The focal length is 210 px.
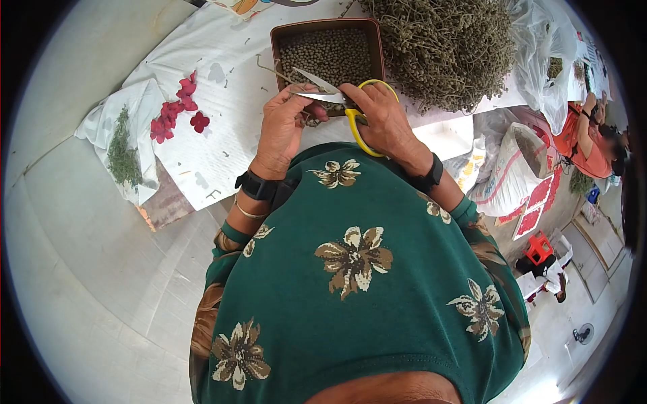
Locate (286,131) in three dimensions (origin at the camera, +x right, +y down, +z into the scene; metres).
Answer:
(-0.046, -0.097, 0.253)

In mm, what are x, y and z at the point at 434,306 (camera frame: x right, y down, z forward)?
(91, 82, 136)

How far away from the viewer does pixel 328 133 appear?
471 mm

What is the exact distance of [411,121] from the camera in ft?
1.489

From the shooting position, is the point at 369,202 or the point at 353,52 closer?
the point at 369,202

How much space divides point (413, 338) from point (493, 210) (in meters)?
1.636

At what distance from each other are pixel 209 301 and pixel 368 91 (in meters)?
0.345

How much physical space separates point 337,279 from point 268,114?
0.730ft

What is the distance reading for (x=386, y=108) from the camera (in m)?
0.244

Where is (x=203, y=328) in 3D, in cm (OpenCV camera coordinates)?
(-12.2, 12.6, 15.9)

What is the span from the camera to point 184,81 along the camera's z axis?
0.343m

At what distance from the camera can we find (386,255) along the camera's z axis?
174mm

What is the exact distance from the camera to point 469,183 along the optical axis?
1.064 m

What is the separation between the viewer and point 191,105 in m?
0.392

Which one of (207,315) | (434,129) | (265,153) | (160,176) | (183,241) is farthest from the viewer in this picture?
(434,129)

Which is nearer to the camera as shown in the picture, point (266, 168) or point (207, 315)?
point (207, 315)

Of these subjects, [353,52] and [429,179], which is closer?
[429,179]

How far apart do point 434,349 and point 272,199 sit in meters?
0.272

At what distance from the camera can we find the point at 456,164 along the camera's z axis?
103.3 centimetres

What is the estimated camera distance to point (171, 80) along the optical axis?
1.155 ft

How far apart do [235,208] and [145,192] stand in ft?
1.590

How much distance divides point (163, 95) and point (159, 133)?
0.347 feet

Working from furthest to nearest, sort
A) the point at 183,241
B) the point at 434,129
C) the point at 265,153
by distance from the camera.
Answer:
the point at 434,129
the point at 183,241
the point at 265,153
